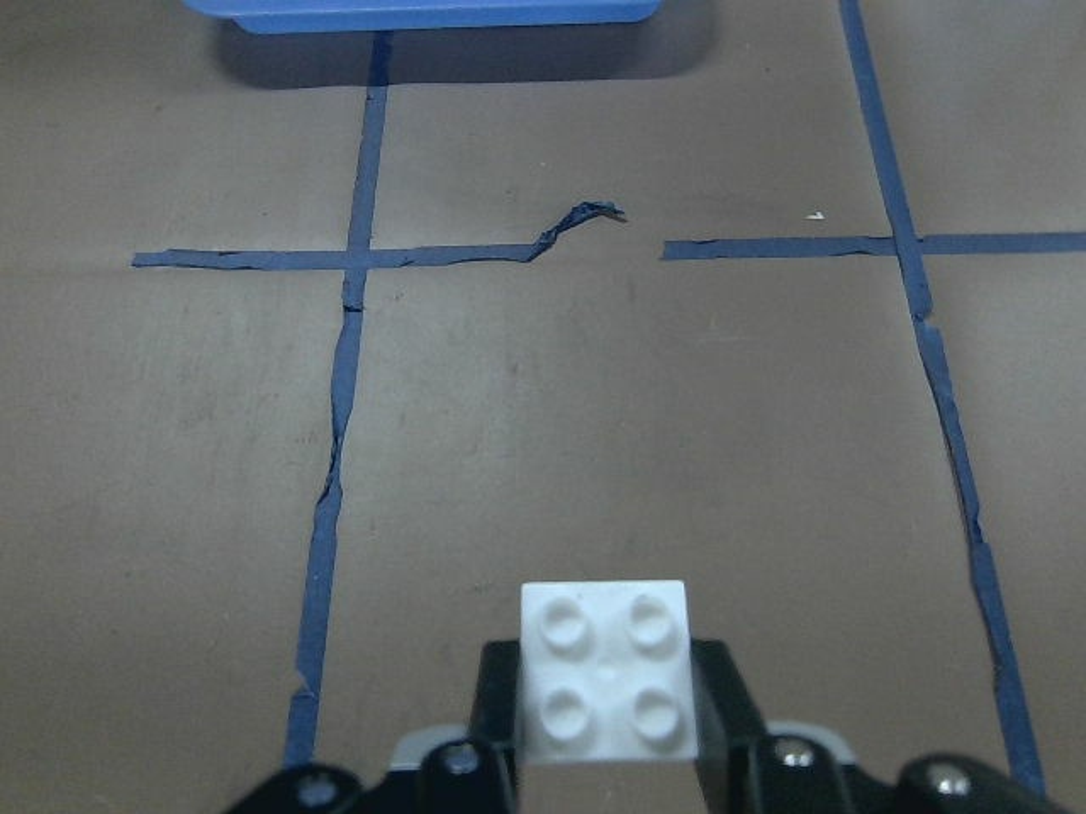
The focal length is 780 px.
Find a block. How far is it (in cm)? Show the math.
Position in the image: (604, 645)
Endpoints: (606, 581), (609, 759)
Span in pixels = sqrt((609 - 606)^2 + (759 - 581)^2) = 178 px
Actual span ≈ 3.1 cm
Distance = focal length * actual span / span in pixels = 780 * 3.1 / 178 = 13.6 cm
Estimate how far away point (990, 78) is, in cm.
37.6
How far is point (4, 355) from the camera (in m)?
0.335
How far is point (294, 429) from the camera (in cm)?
31.3
